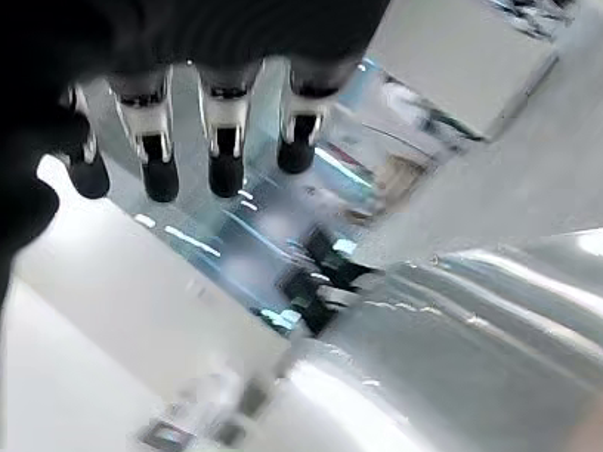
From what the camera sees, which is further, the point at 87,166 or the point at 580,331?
the point at 580,331

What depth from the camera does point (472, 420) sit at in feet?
0.870

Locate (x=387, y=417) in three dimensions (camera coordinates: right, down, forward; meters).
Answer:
(0.061, 0.139, 0.353)

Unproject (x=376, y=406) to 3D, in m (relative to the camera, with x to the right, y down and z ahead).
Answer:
(0.058, 0.146, 0.389)

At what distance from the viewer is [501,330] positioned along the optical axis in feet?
1.045

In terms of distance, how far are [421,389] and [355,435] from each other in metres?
0.073

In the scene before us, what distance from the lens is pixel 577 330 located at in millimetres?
254

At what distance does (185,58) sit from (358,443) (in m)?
0.349

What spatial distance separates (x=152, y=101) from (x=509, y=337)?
25.8 centimetres

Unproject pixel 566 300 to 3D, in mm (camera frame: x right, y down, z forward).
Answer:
(142, 41, 283)

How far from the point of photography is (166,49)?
0.246 feet

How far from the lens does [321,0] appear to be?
0.243 ft

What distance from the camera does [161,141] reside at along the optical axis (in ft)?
0.556

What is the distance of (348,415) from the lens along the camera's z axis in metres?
0.424

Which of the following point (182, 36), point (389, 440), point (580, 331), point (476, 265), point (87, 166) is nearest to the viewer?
point (182, 36)

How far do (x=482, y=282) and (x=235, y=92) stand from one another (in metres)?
0.335

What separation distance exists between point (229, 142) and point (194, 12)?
8.3cm

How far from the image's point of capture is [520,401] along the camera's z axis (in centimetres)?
24.6

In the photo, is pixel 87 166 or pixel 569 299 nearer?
pixel 87 166

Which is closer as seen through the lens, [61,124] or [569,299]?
[61,124]

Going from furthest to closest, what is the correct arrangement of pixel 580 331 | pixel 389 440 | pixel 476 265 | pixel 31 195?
pixel 476 265 > pixel 389 440 > pixel 580 331 > pixel 31 195

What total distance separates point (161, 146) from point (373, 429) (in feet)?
0.921

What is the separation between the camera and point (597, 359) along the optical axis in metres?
0.224
